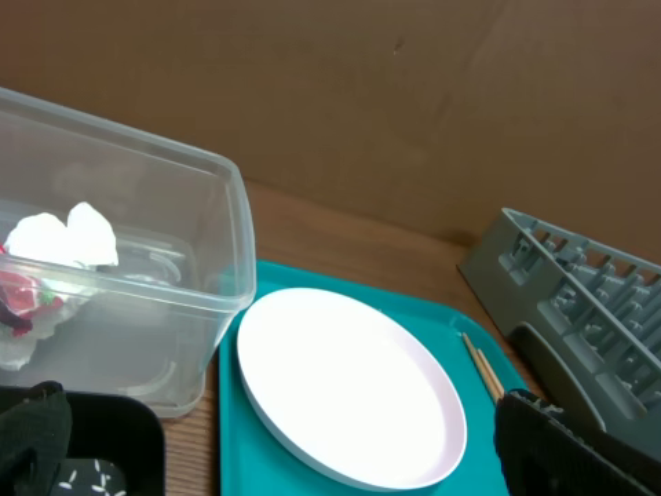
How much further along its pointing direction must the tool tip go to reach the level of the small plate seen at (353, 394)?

18.7 cm

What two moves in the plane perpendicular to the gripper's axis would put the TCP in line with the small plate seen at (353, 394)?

right 5.3 cm and down 17.8 cm

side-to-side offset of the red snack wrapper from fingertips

left 12.7 cm

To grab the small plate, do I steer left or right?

right

